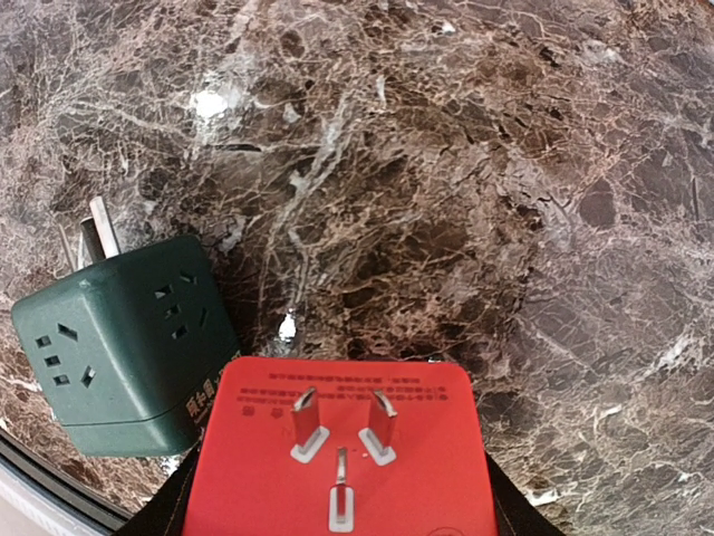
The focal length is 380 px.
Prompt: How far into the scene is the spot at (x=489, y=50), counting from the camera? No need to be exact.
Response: 105 mm

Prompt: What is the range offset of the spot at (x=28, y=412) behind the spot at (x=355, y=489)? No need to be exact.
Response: 116 mm

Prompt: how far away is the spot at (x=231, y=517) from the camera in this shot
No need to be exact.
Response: 60 mm

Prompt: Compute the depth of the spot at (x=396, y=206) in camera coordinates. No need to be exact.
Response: 122 mm

